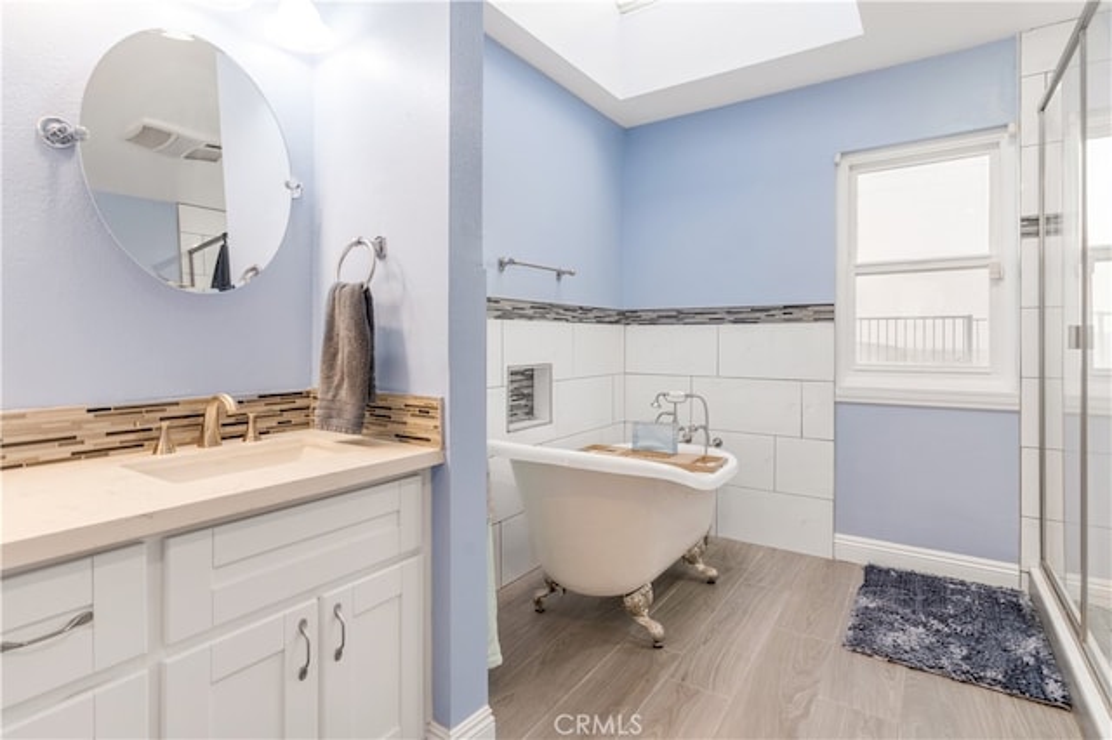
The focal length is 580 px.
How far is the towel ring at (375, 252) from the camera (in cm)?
171.4
